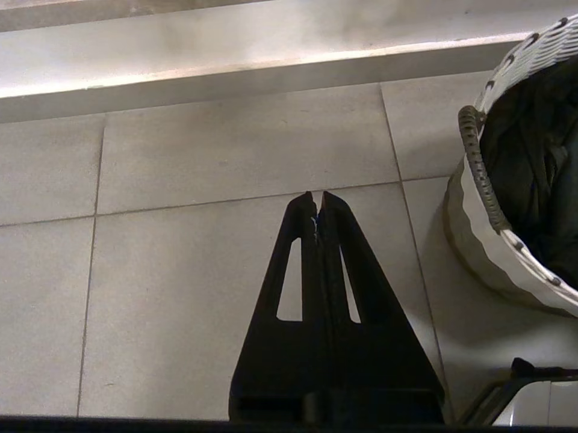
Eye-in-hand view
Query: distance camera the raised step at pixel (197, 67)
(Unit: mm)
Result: Maybe 742 millimeters.
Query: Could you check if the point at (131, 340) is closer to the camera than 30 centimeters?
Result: no
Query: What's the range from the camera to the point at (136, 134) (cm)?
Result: Depth: 79 centimeters.
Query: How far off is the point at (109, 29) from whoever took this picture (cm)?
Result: Looks like 64 centimeters.
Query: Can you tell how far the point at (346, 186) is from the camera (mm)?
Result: Somewhere near 736 millimeters.
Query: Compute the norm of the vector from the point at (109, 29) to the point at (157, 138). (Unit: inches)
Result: 8 inches or so.
